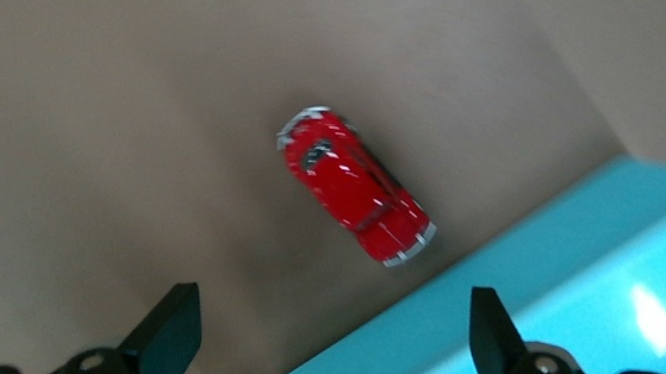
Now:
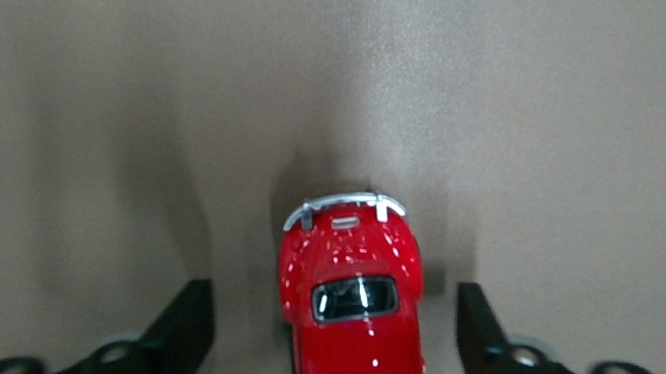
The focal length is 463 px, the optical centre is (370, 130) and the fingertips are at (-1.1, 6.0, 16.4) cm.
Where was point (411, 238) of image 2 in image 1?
[336, 118]
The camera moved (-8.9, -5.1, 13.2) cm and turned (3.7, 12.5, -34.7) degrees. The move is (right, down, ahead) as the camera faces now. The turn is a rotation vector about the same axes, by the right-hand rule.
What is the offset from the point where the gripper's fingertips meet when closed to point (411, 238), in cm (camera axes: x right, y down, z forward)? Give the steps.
In image 1: (336, 118)
Lens distortion: small
Without the rotation = (336, 118) rotated by (-3.7, -12.5, 34.7) degrees = (242, 98)
Parallax in x = 242 - 411 = -169 px
Pixels from centre = 242 - 370 = -128 px
Depth = (focal length * move right - pixels from centre * move ahead) / parallax = (463 * (-8.9) - (-128) * 13.2) / (-169) = (-4120.7 - (-1689.6)) / (-169) = -2431.1 / (-169) = 14.4 cm
Right of the camera = (x - centre x) * depth / focal length = (411 - 370) * 14.4 / 463 = 1.3 cm
Down from the camera = (y - centre y) * depth / focal length = (238 - 130) * 14.4 / 463 = 3.4 cm
From the fingertips = (right, down, depth) - fingertips = (1.3, 3.4, 14.4) - (-1.1, 6.0, 16.4) = (2.4, -2.6, -2.0) cm
Between the fingers? no
